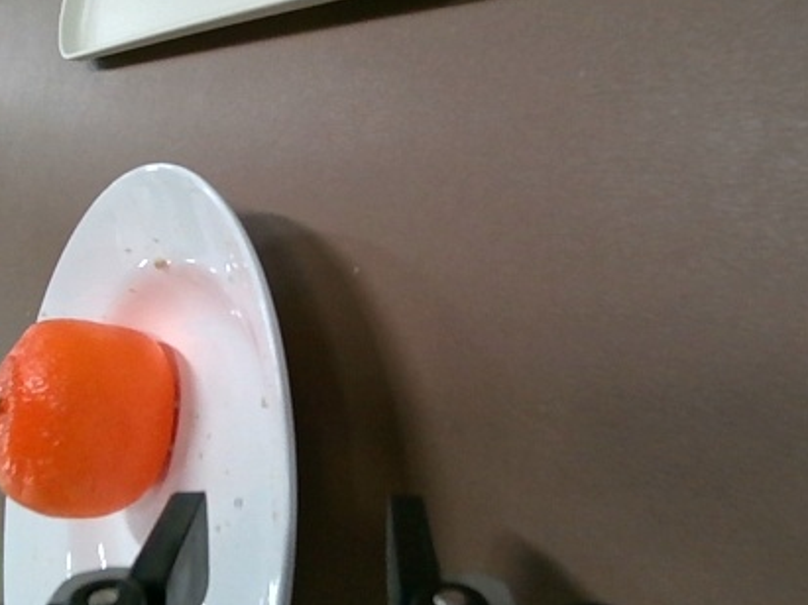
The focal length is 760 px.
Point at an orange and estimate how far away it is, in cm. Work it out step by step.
Pixel: (83, 417)
Edges: (69, 518), (97, 323)
Apparent size = sqrt((97 - 69)**2 + (518 - 323)**2) = 197 px
True size ~ 7.0 cm
Distance = focal length * true size / apparent size = 760 * 7.0 / 197 = 27.0 cm
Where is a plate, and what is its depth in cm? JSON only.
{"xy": [209, 281], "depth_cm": 26.4}
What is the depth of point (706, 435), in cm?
13.6
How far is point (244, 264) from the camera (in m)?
0.204
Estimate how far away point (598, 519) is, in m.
0.151
